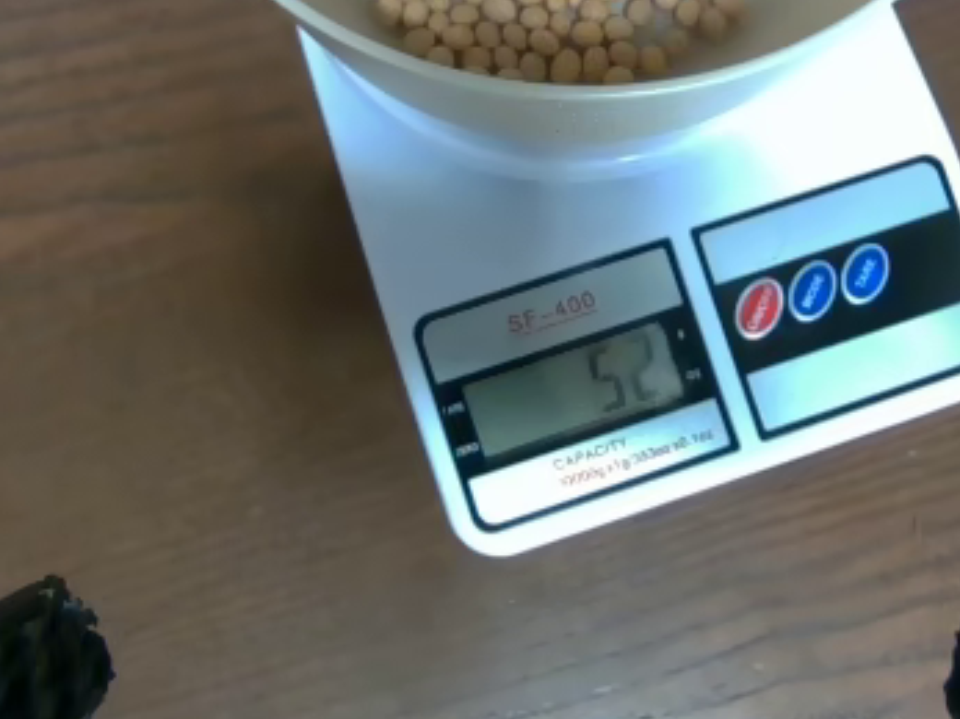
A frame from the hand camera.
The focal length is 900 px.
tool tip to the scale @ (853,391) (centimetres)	15.3
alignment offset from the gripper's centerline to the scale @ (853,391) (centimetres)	right 8.1, then down 4.1
